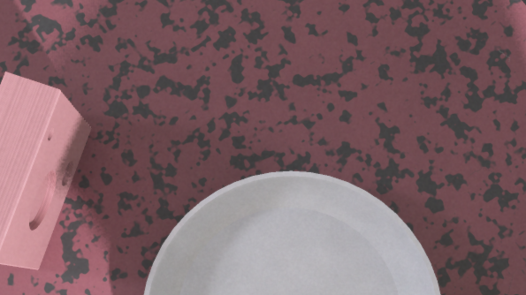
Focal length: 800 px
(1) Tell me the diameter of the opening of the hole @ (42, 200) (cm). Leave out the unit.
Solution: 2.5
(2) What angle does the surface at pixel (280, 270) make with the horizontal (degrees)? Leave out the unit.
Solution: 0
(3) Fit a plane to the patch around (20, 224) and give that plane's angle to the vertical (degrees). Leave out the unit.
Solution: 0
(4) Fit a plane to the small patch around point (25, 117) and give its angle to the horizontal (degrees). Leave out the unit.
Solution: 0
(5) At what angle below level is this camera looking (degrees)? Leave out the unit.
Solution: 79
